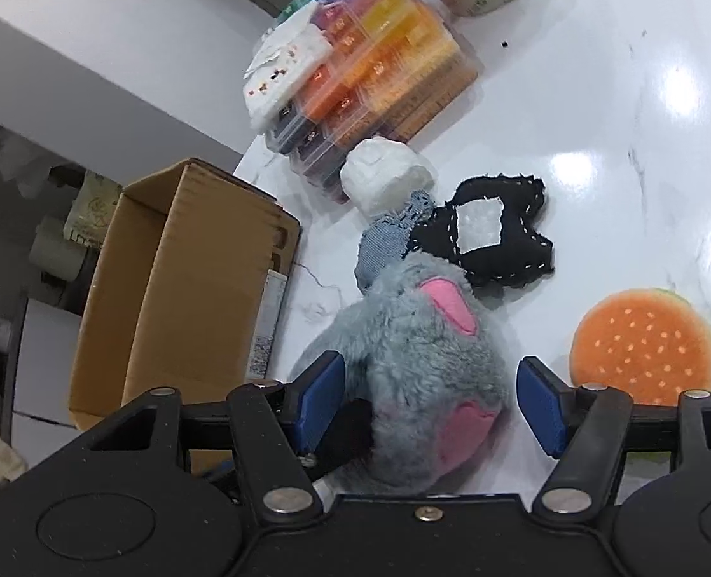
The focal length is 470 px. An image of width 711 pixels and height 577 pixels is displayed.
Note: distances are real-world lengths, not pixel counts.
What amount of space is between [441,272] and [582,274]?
7.0 centimetres

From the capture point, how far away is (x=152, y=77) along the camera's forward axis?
93.2 cm

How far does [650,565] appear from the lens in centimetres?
3.9

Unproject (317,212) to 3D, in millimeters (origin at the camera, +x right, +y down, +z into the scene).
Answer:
(-28, -54, 336)

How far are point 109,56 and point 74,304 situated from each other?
141.0 centimetres

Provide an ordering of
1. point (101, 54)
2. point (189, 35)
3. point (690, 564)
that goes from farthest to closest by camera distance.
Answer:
1. point (189, 35)
2. point (101, 54)
3. point (690, 564)

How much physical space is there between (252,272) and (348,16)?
18.0 centimetres

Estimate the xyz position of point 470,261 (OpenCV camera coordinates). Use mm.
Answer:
(50, -12, 203)

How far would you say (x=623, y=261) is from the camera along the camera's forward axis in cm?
17.1

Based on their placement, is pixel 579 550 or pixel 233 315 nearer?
pixel 579 550

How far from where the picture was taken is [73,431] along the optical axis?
149.8 cm

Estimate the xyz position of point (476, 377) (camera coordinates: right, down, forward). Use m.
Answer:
(0.041, 0.031, 0.157)

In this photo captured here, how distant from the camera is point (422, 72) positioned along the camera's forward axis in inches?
9.64

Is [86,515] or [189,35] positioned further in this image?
[189,35]

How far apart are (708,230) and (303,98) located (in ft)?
0.784

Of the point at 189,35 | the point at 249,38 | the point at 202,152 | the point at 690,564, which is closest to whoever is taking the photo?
the point at 690,564

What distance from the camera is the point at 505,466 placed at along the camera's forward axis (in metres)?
0.184

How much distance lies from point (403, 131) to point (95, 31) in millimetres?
961

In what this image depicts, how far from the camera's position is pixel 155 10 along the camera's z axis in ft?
3.455

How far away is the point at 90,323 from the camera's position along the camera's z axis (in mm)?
363

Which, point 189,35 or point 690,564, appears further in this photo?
point 189,35

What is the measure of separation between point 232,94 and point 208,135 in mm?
233

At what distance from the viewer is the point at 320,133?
282 millimetres
